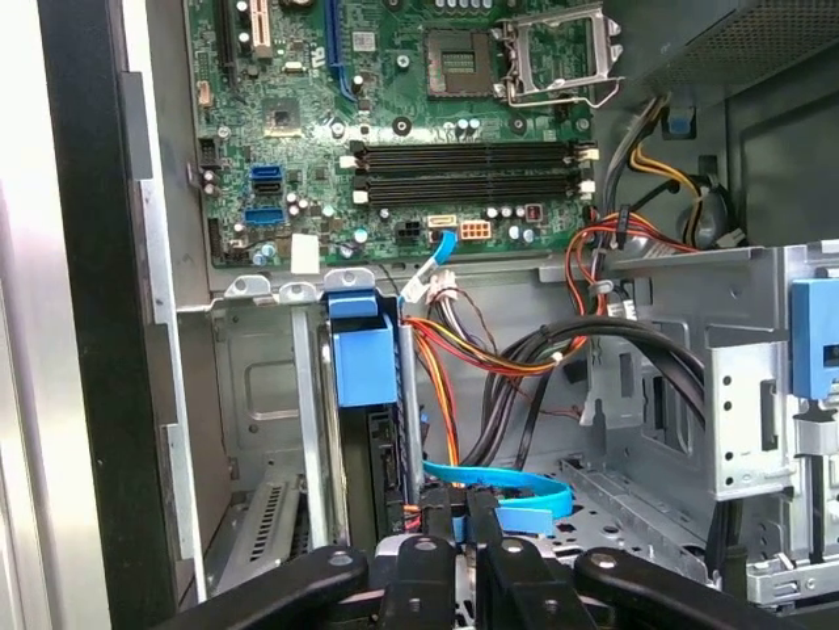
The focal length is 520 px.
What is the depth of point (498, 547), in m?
0.11
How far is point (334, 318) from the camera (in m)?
0.18
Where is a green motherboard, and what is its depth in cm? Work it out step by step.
Pixel: (357, 127)
Edge pixels: (197, 133), (590, 133)
Size in pixels = 590 - 197 = 393 px
Actual size: about 24.8 cm
Depth = focal length * actual size / size in pixels = 520 * 24.8 / 393 = 32.8 cm
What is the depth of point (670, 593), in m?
0.10
